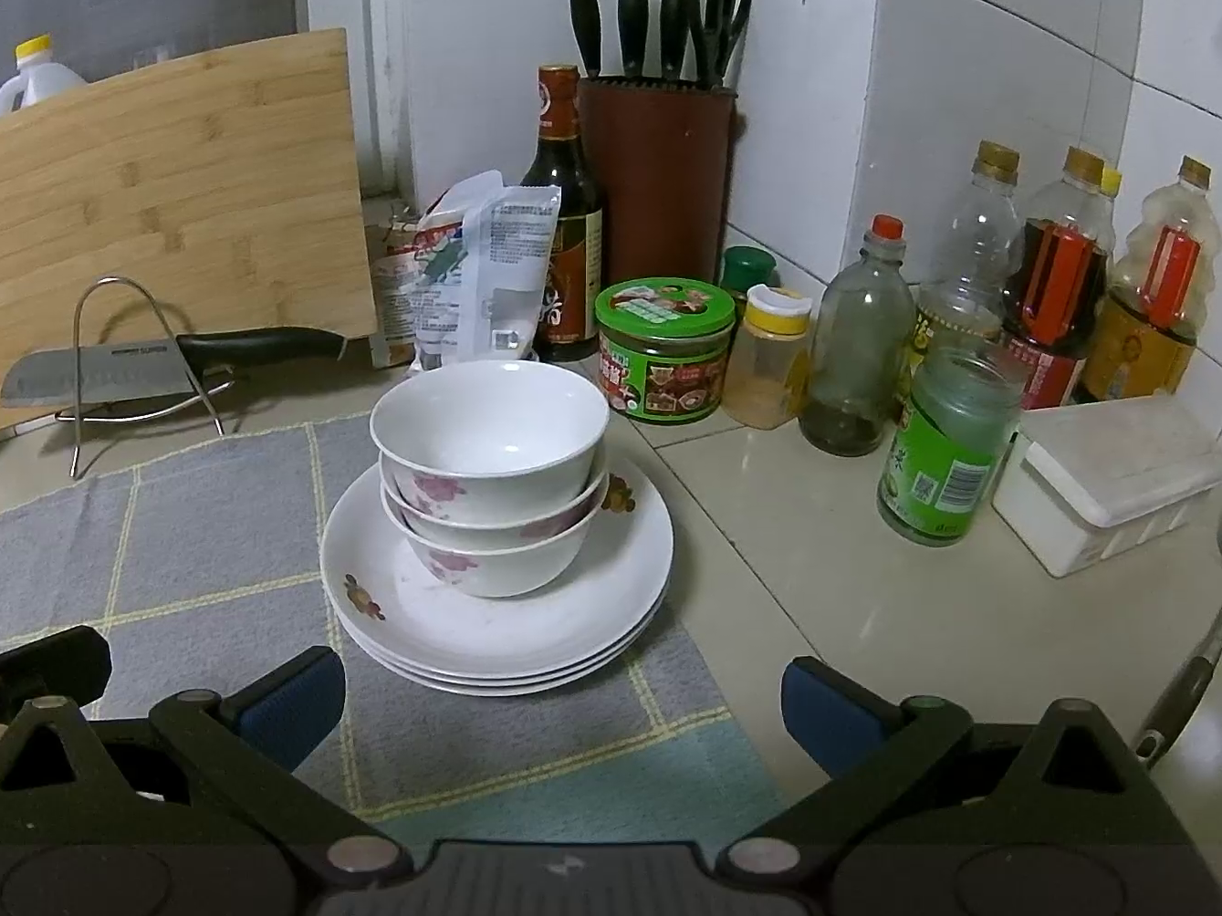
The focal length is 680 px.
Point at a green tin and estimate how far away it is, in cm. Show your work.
Position in the image: (661, 348)
Opposite edges: (599, 351), (727, 351)
Size in the image = 727 − 599 = 128 px
Actual size ≈ 9.2 cm
Distance from the camera = focal length × actual size ÷ size in the image = 680 × 9.2 ÷ 128 = 48.9 cm
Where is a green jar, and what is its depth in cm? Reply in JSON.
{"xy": [949, 448], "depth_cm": 35.1}
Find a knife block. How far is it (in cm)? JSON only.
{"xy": [658, 174], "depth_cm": 48.6}
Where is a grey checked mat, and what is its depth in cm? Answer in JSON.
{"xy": [204, 531], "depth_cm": 40.1}
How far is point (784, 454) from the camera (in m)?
0.47
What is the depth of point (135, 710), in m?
0.30
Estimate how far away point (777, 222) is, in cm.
49.1
